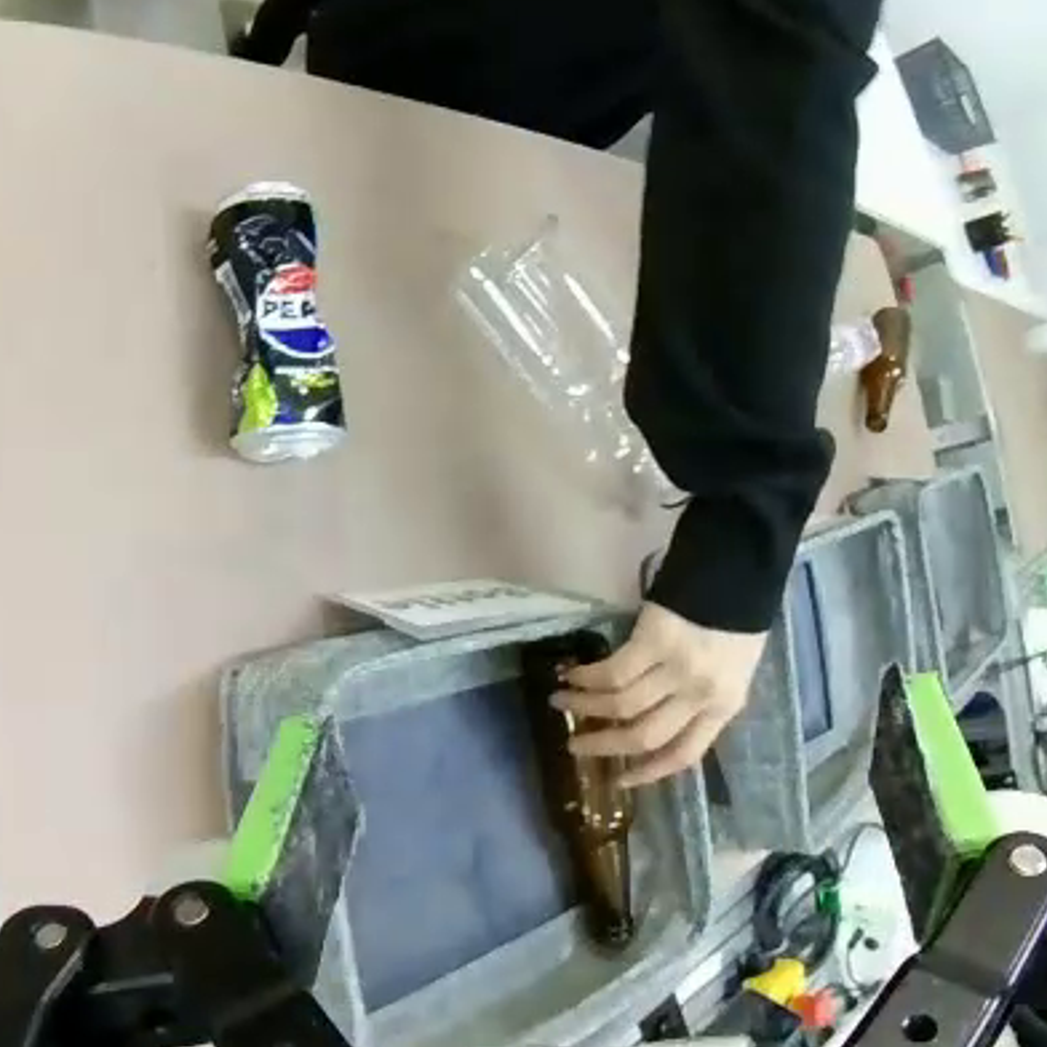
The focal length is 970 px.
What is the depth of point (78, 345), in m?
0.43
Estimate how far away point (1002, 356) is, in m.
1.96
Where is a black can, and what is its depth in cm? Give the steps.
Position in the image: (279, 324)
Endpoints: (258, 182), (291, 461)
Size in the image = √((291 − 258)² + (461 − 182)²) = 281 px
Physical size ≈ 13.9 cm
Depth = focal length × physical size ÷ size in the image = 970 × 13.9 ÷ 281 = 48.0 cm
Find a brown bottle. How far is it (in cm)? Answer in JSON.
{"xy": [591, 837], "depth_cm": 54.2}
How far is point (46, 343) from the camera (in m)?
0.42
